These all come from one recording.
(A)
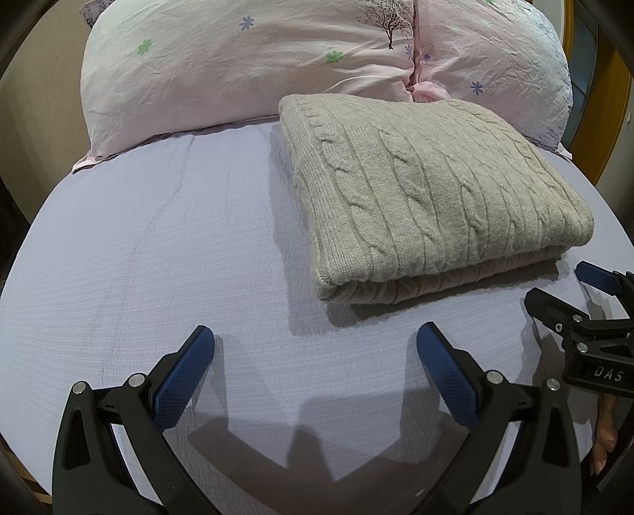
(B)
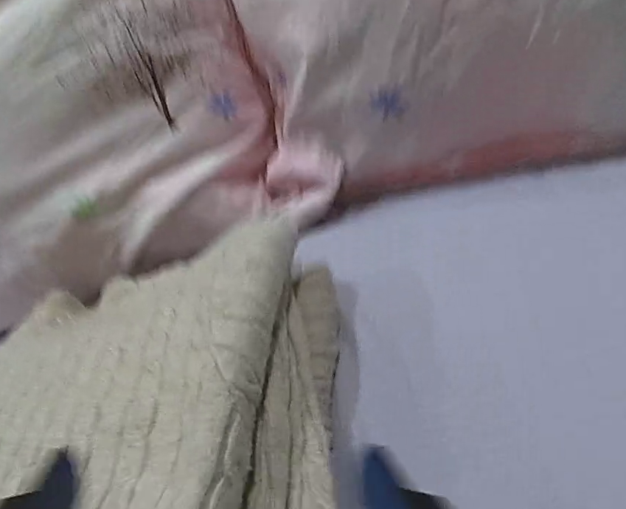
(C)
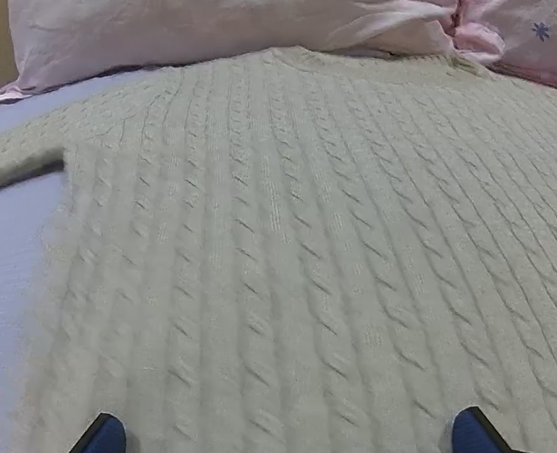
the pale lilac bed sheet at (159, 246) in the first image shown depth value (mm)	146
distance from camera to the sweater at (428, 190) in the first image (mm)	101
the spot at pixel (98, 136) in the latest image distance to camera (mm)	242
